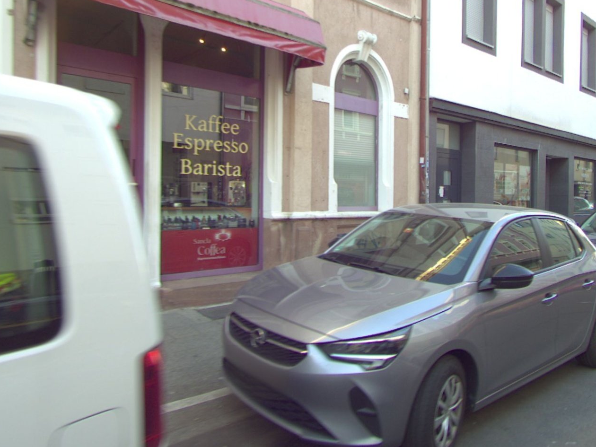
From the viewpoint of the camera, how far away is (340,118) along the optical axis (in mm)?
7688

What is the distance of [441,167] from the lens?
31.6 ft

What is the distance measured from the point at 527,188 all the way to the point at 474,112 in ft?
11.2

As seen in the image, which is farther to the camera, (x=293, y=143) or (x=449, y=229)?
(x=293, y=143)

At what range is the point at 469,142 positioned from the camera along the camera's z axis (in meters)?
10.0

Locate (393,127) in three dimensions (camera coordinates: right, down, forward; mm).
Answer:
(1700, -1625, 8202)

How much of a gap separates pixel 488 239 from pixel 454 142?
729 cm

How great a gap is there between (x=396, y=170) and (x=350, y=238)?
4435 millimetres

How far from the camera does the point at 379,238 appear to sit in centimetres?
381

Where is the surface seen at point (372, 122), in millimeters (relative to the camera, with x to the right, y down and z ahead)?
(1316, -1723, 8213)

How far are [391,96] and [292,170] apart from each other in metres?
2.64

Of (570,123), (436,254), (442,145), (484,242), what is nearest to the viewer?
(484,242)

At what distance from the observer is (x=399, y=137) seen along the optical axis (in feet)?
27.3

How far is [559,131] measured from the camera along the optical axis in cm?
1220

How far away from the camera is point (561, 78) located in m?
12.5

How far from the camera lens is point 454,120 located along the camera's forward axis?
10014 millimetres

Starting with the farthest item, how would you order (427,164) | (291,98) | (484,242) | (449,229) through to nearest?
(427,164), (291,98), (449,229), (484,242)

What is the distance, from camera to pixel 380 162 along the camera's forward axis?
8.24 m

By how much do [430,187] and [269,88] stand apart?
3.77m

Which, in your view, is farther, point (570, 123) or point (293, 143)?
point (570, 123)

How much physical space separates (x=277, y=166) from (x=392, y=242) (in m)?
3.16

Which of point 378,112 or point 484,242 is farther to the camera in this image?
point 378,112

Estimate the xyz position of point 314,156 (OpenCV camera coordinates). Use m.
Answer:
(0.26, -0.97, 7.05)
